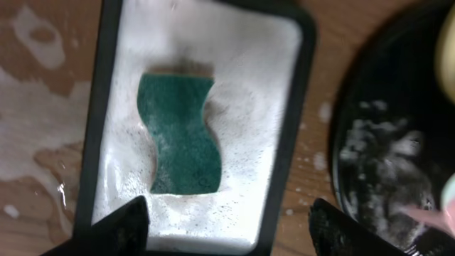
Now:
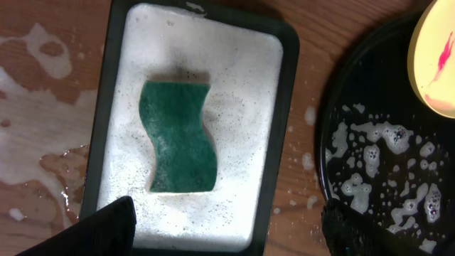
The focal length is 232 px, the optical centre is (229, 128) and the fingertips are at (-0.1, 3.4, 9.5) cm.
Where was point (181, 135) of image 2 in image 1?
[182, 134]
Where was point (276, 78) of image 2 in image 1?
[291, 69]
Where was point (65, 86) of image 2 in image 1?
[58, 77]
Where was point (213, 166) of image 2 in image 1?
[217, 166]
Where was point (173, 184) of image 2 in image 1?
[175, 185]
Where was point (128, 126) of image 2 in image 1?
[126, 121]
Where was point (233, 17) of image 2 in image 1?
out of view
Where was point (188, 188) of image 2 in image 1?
[191, 189]
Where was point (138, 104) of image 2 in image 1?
[137, 98]
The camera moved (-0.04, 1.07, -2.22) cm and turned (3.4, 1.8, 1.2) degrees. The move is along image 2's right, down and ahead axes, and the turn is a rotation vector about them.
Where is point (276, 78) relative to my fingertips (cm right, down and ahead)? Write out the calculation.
In image 1: (291, 69)
Lens distortion: small
Without the rotation = (291, 69) rotated by (-3.4, -1.8, -1.2) degrees = (281, 83)
Parallax in x = 281 - 276 = 5 px, too small to triangulate
Depth ≈ 26.9 cm
Right of the camera = (x - centre x) · depth / focal length = (276 - 229) · 26.9 / 232 = 5.4 cm
Down from the camera = (y - centre y) · depth / focal length = (78 - 128) · 26.9 / 232 = -5.8 cm
Offset = (right, down, depth) - fingertips = (5.4, -5.8, 26.9) - (-0.1, 3.4, 9.5) = (5.5, -9.2, 17.4) cm
Would closing now pinch that exact spot? no
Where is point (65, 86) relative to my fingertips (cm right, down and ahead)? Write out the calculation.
In image 1: (58, 77)
Lens distortion: small
Without the rotation = (58, 77) rotated by (-3.4, -1.8, -1.2) degrees = (48, 94)
Parallax in x = 48 - 65 = -17 px
Pixels from centre = 48 - 229 = -181 px
Depth = (focal length · move right - pixels from centre · move ahead) / parallax = (232 · (-0.04) - (-181) · (-2.22)) / (-17) = (-9.28 - 401.82) / (-17) = -411.1 / (-17) = 24.2 cm
Right of the camera ≈ -17.4 cm
Down from the camera ≈ -4.4 cm
Offset = (right, down, depth) - fingertips = (-17.4, -4.4, 24.2) - (-0.1, 3.4, 9.5) = (-17.3, -7.8, 14.7) cm
Would closing now pinch that exact spot? no
